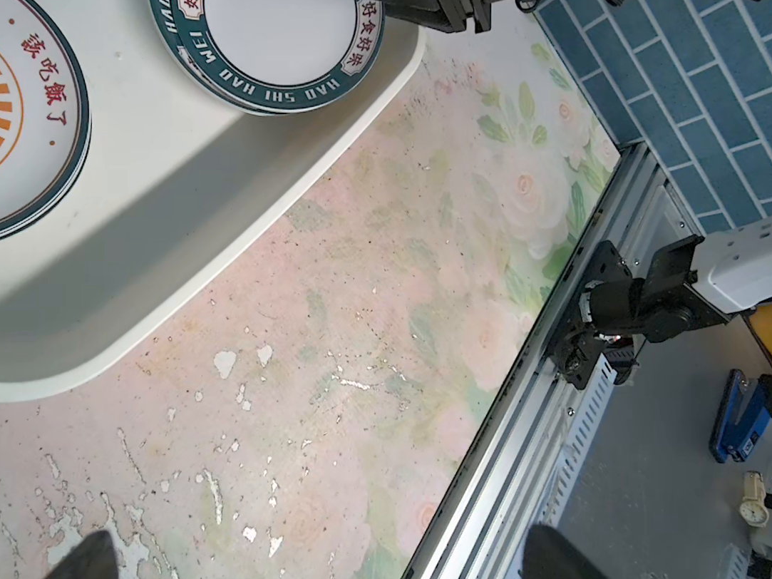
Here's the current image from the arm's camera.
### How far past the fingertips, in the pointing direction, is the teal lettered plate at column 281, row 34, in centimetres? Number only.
40.2

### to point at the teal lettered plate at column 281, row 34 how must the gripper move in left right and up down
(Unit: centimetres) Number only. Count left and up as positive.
(2.6, 7.3)

